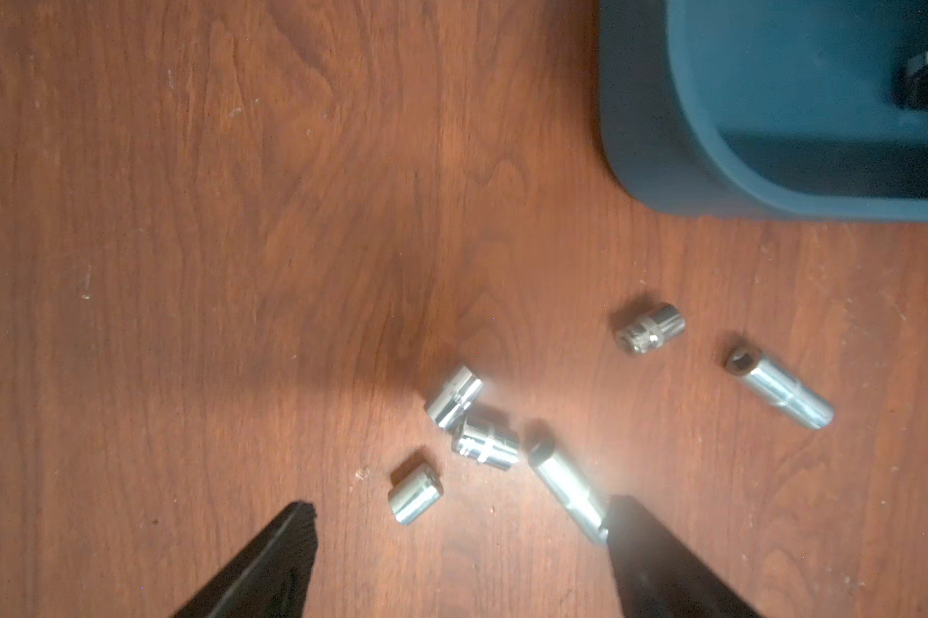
Please say if the silver socket at (773, 383) is on the left or right of the tool.
right
how far in front of the tool tip is the silver socket at (773, 383), along the approach
approx. 0.071 m
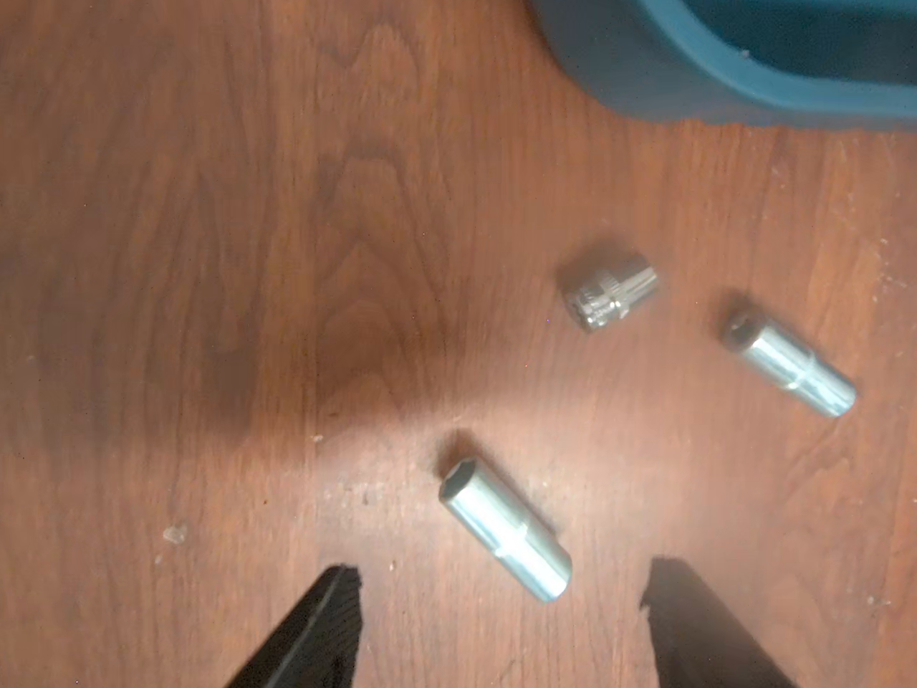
Please say if the short knurled socket at (612, 290) is on the left or right of the tool.
right
how far in front of the tool tip is the short knurled socket at (612, 290), along the approach
approx. 0.068 m
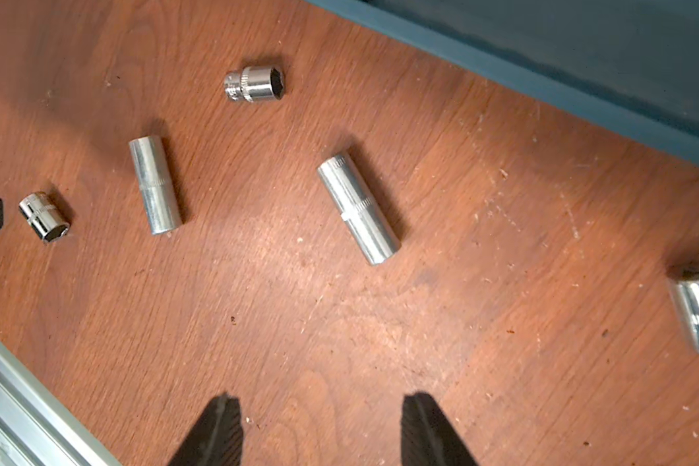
Please say if the chrome socket at (48, 222) is on the left or right of the tool.
left
how far in front of the tool tip is the slim socket at (144, 148), along the approach
approx. 0.147 m
